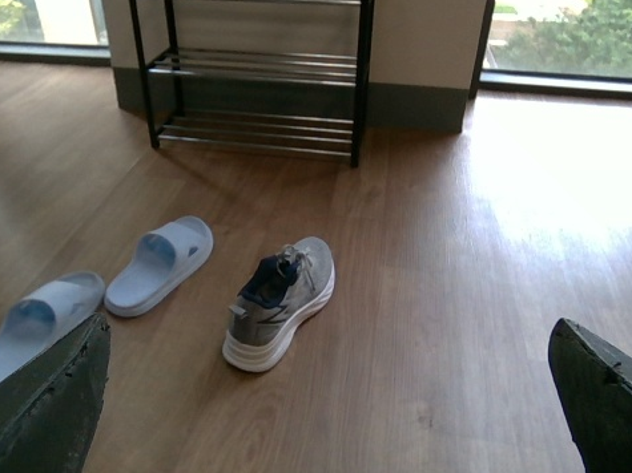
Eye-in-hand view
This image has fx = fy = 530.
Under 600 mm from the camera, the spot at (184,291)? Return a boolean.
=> false
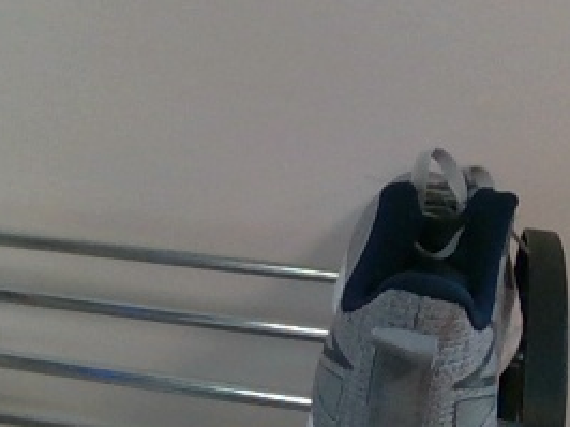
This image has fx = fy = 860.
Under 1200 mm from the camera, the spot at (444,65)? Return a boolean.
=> true
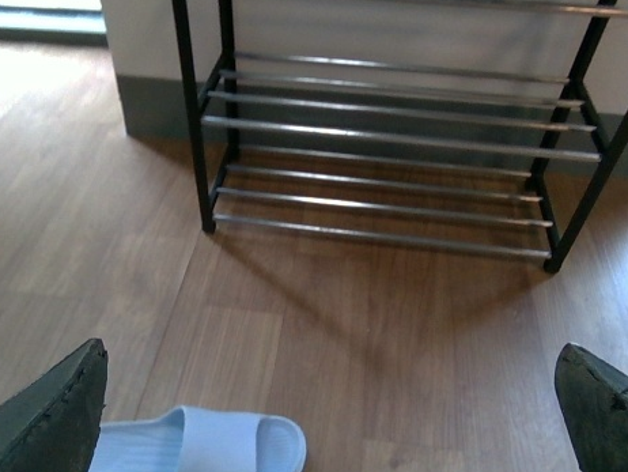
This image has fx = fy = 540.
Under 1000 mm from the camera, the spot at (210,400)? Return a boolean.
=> true
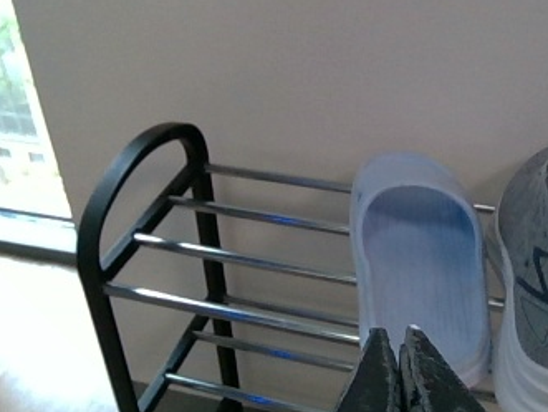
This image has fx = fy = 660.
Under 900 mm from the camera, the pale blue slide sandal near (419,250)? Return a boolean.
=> true
